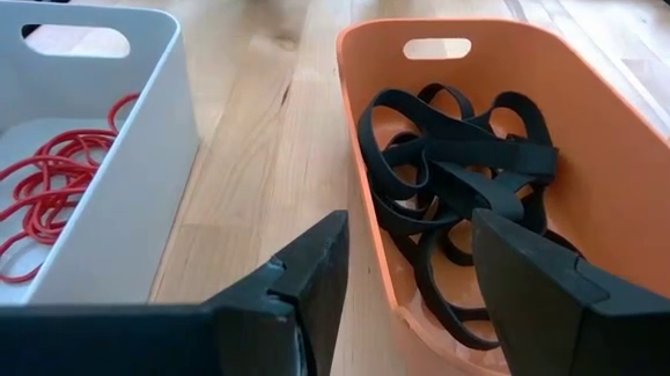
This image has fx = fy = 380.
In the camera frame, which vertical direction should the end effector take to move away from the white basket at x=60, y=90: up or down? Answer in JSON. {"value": "down"}
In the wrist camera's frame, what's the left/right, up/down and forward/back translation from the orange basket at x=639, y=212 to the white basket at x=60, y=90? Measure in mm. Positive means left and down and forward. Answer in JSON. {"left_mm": 337, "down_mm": -72, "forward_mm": 49}
